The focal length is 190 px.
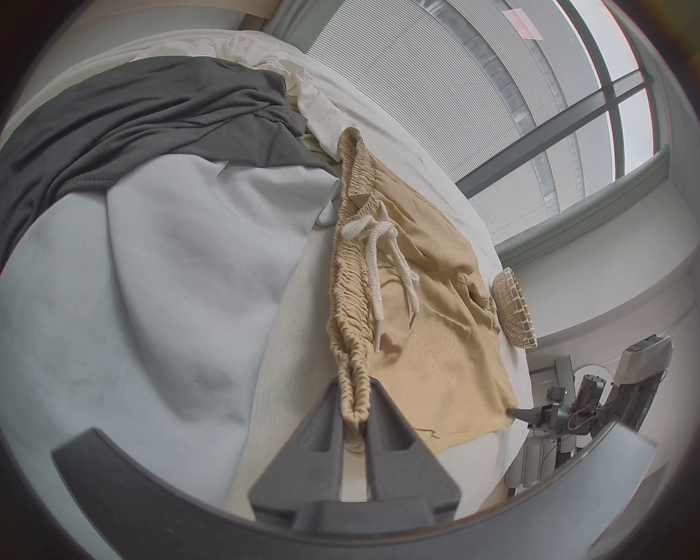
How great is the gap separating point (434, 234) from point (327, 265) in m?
0.154

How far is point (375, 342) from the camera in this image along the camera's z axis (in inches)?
4.57

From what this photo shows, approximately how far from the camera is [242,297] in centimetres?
9.6

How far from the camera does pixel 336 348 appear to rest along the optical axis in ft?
0.301

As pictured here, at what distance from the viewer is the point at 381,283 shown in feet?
0.477

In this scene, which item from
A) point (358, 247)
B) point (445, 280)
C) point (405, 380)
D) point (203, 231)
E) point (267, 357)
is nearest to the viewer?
point (203, 231)

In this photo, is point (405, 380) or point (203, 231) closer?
point (203, 231)

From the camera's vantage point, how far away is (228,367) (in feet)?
0.249

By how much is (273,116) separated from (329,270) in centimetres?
14.8

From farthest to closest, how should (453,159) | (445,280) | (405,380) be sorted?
(453,159) > (445,280) > (405,380)

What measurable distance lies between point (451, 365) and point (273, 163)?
0.289 metres

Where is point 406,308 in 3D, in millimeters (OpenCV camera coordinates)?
(49, 24, 156)

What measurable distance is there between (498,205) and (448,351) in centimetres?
157.9

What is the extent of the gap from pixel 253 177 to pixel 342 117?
19.1 centimetres

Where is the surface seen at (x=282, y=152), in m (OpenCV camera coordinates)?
(-0.053, -0.101, 0.127)

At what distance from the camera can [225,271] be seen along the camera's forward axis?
3.49 inches

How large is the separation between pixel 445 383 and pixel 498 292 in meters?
0.423

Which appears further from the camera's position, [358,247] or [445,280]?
[445,280]

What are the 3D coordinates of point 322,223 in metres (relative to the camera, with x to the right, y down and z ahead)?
(-0.025, -0.052, 0.169)

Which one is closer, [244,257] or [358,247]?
[244,257]

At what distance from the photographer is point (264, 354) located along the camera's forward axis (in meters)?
0.103

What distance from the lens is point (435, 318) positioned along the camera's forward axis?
0.220 metres

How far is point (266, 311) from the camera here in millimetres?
110
